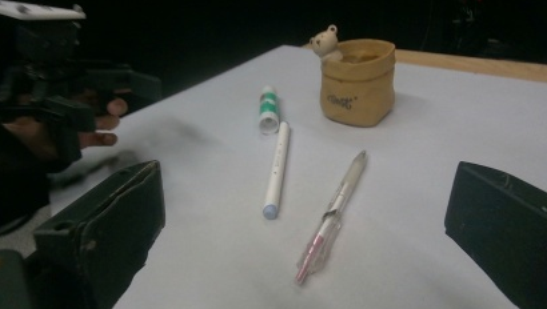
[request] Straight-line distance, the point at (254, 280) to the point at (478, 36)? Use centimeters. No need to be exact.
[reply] 209 cm
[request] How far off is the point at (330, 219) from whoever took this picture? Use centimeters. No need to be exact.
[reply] 22 cm
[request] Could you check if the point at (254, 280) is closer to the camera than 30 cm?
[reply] yes
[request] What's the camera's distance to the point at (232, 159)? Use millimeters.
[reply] 332 mm
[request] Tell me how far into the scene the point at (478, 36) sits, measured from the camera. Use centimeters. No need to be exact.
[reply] 170 cm
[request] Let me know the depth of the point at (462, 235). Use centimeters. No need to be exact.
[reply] 8 cm
